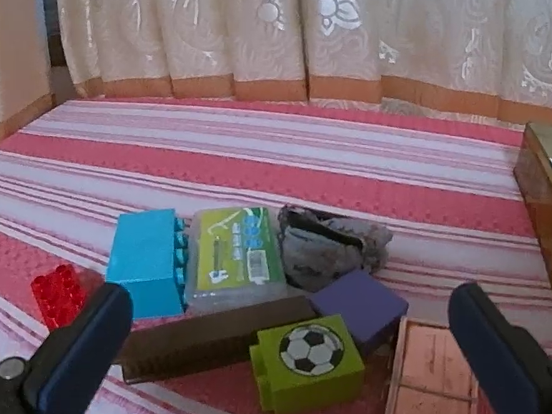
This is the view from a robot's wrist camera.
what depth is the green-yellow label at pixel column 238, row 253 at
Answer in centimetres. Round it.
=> 21 cm
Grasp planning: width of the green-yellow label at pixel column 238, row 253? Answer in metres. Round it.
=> 0.04 m
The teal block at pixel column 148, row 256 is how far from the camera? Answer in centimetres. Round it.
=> 20 cm
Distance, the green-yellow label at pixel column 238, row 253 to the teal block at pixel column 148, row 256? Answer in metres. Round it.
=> 0.05 m
